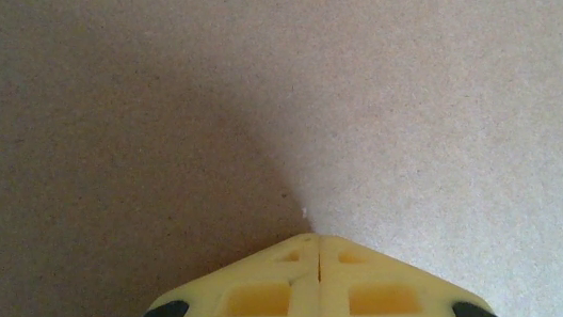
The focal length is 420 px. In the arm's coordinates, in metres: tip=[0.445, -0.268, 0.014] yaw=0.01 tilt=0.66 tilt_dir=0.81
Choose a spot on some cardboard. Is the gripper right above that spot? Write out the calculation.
Cardboard: at (404, 68)
Where the gripper would land: (308, 251)
Gap right in the image ≈ 0.026 m
Gap up in the image ≈ 0.043 m
Image right, in the arm's axes = (cos(yaw), sin(yaw)) = (cos(0.01), sin(0.01)) = (1.000, 0.010)
Image up, in the arm's axes = (-sin(yaw), cos(yaw)) = (-0.010, 1.000)
Move = gap right × image right + gap up × image up = 0.026 × (1.000, 0.010) + 0.043 × (-0.010, 1.000) = (0.026, 0.043) m
Target = tip + move = (0.445, -0.268) + (0.026, 0.043) = (0.471, -0.225) m
Distance to move = √(0.026² + 0.043²) = 0.050 m
Lined up (within 0.02 m)? 0.050 ≥ 0.02, so no
